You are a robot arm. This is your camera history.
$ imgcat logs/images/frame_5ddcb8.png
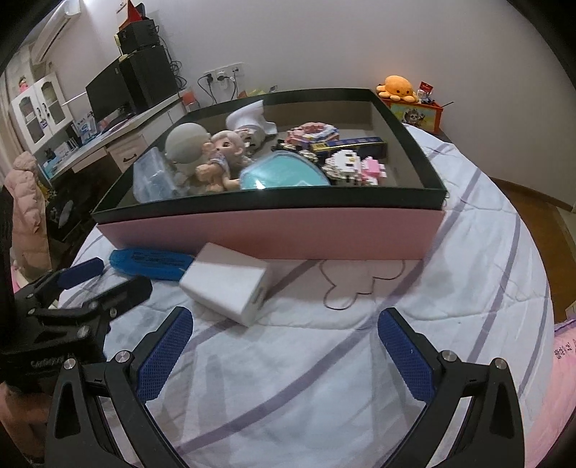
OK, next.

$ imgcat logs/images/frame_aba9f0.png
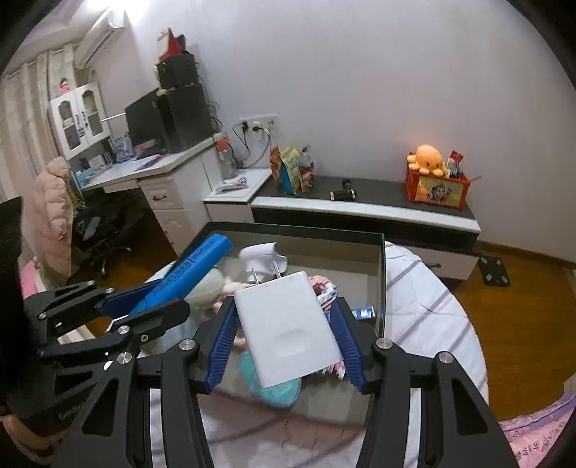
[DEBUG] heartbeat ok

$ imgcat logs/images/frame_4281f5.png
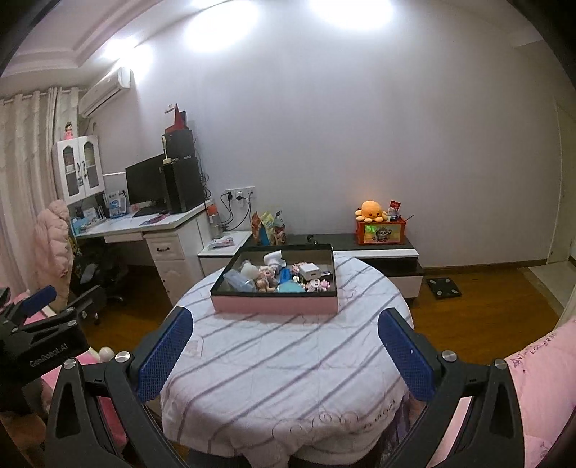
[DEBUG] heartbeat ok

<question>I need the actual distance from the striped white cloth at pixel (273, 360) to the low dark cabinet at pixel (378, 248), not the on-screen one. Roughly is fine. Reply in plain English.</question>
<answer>I get 118 cm.</answer>
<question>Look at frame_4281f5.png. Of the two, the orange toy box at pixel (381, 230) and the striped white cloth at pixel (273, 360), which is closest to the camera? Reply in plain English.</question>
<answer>That's the striped white cloth.</answer>
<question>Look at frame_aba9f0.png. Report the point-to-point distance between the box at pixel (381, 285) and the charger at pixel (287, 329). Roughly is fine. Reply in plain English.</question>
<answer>Best guess: 18 cm.</answer>
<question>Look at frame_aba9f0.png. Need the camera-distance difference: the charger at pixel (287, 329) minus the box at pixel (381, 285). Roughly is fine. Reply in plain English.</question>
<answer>Approximately -14 cm.</answer>
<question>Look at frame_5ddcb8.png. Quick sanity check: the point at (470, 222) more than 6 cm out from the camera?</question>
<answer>Yes.</answer>
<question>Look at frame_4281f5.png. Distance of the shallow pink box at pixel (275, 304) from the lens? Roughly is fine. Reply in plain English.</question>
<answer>Close to 45 cm.</answer>
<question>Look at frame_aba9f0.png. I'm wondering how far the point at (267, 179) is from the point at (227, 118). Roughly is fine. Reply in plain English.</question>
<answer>Roughly 48 cm in a straight line.</answer>
